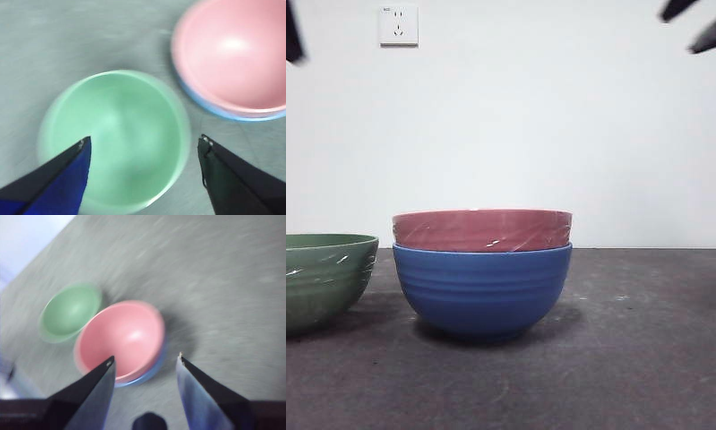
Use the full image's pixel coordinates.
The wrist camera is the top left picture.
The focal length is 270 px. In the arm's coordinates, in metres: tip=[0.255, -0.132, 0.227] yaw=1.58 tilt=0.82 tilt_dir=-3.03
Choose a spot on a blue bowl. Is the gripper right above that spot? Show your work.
Blue bowl: pixel (212, 108)
Spot straight below the gripper: (163, 189)
Offset right in the image: about 0.058 m
Offset up in the image: about 0.091 m
Image right, in the arm's axes = (cos(yaw), sin(yaw)) = (cos(1.58), sin(1.58)) = (-0.009, 1.000)
Image up, in the arm's axes = (-sin(yaw), cos(yaw)) = (-1.000, -0.009)
Move = offset right * image right + offset up * image up = 0.058 * (-0.009, 1.000) + 0.091 * (-1.000, -0.009) = (-0.092, 0.057) m
Goal = tip + move = (0.255, -0.132) + (-0.092, 0.057) = (0.163, -0.075) m
Distance to move = sqrt((-0.092)^2 + 0.057^2) = 0.108 m
Lined up (within 0.02 m)? 0.108 >= 0.02, so no
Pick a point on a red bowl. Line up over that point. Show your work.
Red bowl: pixel (249, 51)
Spot straight below the gripper: (163, 189)
Offset right in the image: about 0.120 m
Offset up in the image: about 0.178 m
Image right, in the arm's axes = (cos(yaw), sin(yaw)) = (cos(1.58), sin(1.58)) = (-0.009, 1.000)
Image up, in the arm's axes = (-sin(yaw), cos(yaw)) = (-1.000, -0.009)
Move = offset right * image right + offset up * image up = 0.120 * (-0.009, 1.000) + 0.178 * (-1.000, -0.009) = (-0.179, 0.118) m
Goal = tip + move = (0.255, -0.132) + (-0.179, 0.118) = (0.076, -0.014) m
Distance to move = sqrt((-0.179)^2 + 0.118^2) = 0.214 m
Lined up before the move (within 0.02 m)? 0.214 >= 0.02, so no
